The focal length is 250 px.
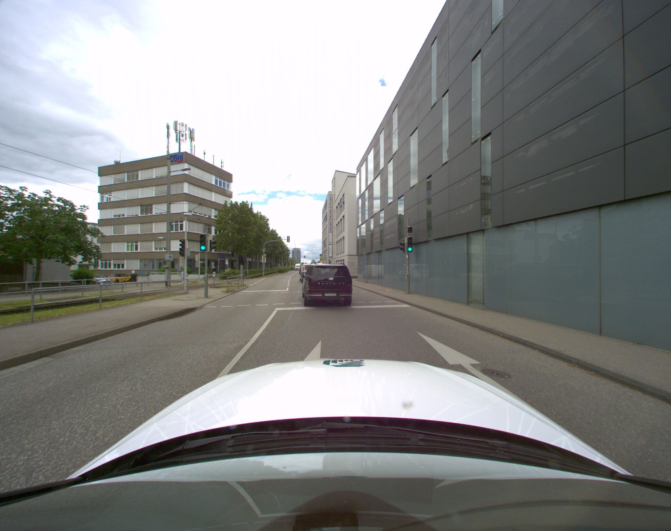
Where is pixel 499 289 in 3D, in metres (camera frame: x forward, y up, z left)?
(8.25, -0.83, -5.23)

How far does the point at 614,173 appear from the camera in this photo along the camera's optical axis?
512 cm

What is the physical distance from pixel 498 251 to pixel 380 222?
13.1 metres

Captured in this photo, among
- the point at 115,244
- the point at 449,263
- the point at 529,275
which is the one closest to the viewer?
the point at 529,275

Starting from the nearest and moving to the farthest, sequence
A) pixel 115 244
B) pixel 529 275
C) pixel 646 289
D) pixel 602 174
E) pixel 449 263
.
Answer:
pixel 646 289, pixel 602 174, pixel 529 275, pixel 449 263, pixel 115 244

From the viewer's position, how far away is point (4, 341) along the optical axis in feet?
17.0

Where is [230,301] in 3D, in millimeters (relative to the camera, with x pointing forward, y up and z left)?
(12235, -1777, 5338)

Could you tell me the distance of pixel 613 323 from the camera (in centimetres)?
523

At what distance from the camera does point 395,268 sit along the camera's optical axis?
58.2ft

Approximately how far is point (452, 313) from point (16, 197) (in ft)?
90.0

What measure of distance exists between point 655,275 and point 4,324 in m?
14.8

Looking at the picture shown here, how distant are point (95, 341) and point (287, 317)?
4484 millimetres

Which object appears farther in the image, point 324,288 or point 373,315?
point 324,288

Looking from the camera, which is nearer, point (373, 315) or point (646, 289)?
point (646, 289)

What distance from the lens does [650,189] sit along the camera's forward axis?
179 inches

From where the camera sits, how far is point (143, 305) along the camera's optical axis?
10.5m

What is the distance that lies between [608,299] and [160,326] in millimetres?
10926

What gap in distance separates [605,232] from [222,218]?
41527 millimetres

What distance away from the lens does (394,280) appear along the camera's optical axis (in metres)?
17.9

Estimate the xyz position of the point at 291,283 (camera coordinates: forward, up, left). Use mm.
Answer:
(25067, -1900, 4854)

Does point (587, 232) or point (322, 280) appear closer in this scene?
point (587, 232)

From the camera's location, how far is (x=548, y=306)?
21.7ft

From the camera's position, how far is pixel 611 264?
17.3ft
